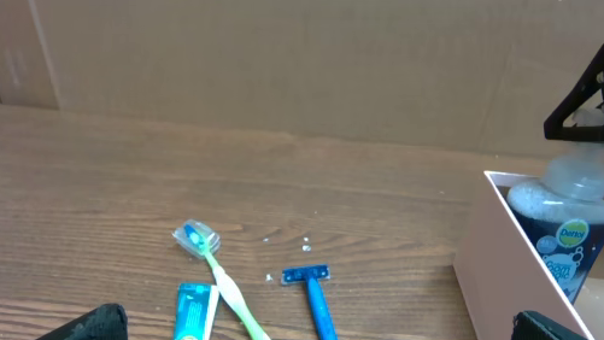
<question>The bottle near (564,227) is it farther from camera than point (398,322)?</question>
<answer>No</answer>
